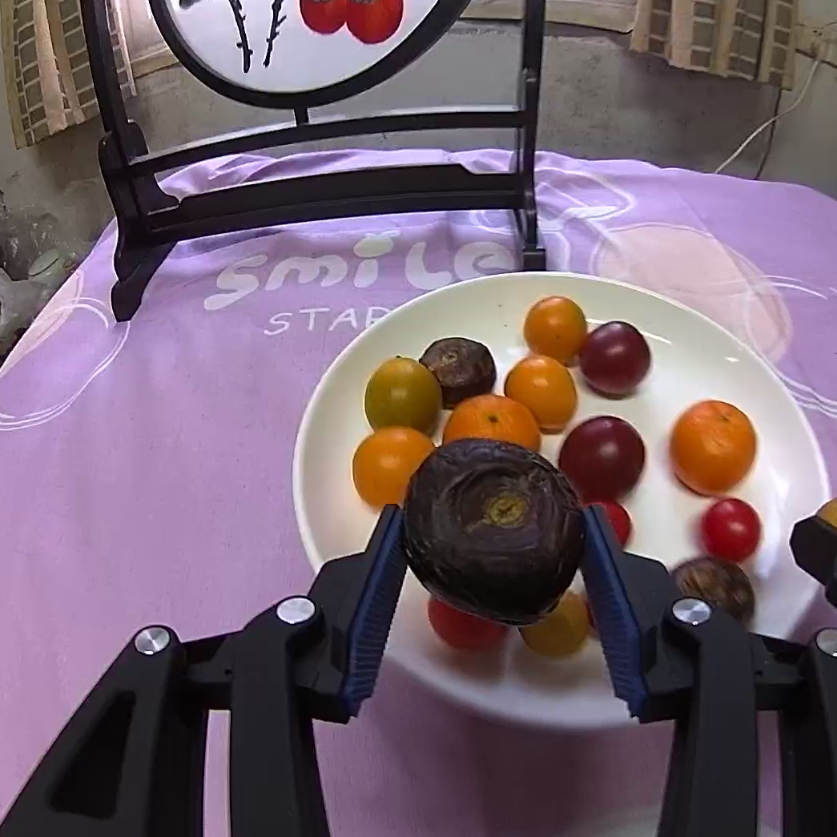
1. A person stands in front of the camera, facing it. Which of their hands, left or right, is farther from the white oval plate seen at <697, 359>?
right
2. If a robot told to pick up whichever of the dark brown fruit seen at <492, 540> or the orange seen at <714, 438> is on the left grabbed the wrong one, which did it grab?
the orange
3. Putting the orange seen at <714, 438> and the dark brown fruit seen at <492, 540> in a lunchbox without changing their sideways order in the image, on which side does the dark brown fruit seen at <492, 540> end up: right or left?
left
